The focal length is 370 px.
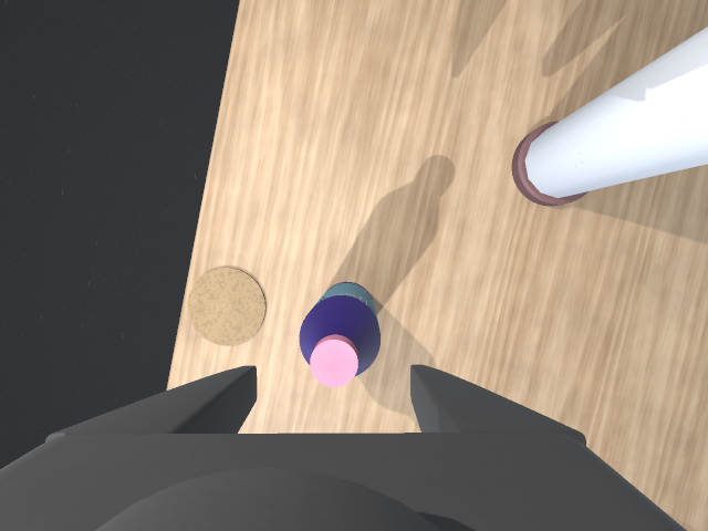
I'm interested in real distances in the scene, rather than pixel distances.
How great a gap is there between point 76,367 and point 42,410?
0.217 m

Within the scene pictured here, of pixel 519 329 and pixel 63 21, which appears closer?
pixel 519 329

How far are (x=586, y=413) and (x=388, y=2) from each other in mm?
523

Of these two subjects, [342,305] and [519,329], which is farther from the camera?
[519,329]

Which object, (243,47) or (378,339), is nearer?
(378,339)

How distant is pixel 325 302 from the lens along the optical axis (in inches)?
11.35

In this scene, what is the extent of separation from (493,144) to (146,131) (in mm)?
1342

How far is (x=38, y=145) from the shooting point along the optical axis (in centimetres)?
135.3

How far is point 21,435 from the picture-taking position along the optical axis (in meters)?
1.408

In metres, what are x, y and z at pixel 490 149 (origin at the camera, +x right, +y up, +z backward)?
(0.155, 0.131, -0.421)

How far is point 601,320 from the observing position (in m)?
0.427

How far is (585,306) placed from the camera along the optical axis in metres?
0.427

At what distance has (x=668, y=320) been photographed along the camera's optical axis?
1.396ft

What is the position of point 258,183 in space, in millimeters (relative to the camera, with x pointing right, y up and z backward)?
(-111, 95, -428)

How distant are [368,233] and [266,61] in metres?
0.229

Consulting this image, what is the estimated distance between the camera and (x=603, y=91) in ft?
1.361

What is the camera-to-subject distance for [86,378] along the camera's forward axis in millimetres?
1392
